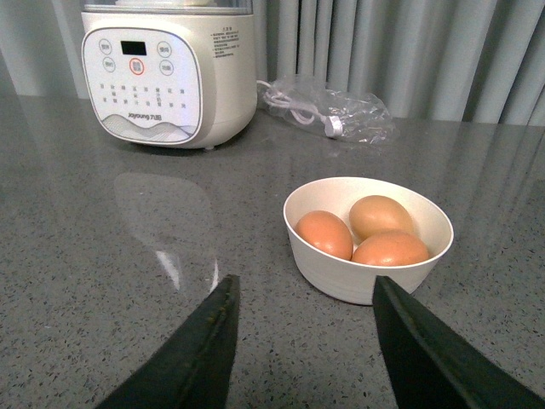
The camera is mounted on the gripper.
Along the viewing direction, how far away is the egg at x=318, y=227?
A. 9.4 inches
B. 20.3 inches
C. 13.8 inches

A

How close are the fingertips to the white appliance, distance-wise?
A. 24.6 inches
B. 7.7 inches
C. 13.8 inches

C

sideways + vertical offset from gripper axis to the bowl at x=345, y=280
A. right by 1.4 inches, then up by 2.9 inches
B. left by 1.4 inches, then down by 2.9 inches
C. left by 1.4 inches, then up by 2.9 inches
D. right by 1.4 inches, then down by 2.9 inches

D

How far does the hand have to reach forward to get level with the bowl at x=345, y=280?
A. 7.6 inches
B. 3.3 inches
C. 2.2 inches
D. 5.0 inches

B

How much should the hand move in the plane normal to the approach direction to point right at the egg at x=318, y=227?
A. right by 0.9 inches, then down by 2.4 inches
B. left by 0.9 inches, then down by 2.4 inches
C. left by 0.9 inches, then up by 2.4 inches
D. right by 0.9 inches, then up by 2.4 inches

A

